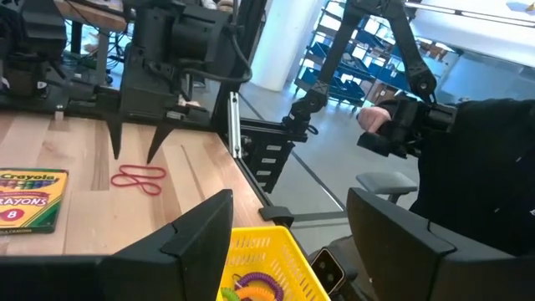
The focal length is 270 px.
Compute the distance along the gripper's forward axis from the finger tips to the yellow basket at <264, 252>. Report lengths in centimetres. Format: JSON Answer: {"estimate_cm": 18.5}
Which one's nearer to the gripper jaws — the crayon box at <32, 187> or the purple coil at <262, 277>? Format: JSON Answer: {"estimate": "purple coil"}
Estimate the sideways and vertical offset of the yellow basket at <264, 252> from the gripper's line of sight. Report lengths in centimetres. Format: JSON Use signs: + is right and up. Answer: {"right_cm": -1.7, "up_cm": -18.1}
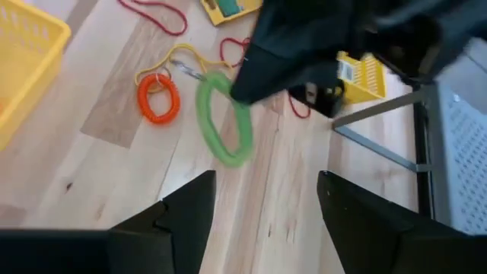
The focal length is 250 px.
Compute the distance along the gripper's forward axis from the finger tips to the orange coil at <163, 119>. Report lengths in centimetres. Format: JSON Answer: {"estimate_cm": 15.9}
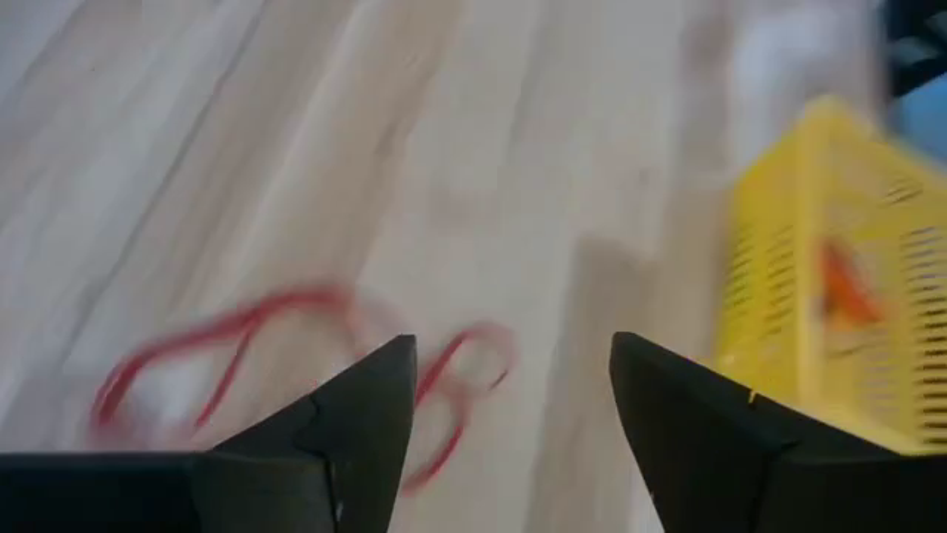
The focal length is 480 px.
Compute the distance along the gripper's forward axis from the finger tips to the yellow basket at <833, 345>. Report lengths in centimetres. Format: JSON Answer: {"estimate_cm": 12.1}
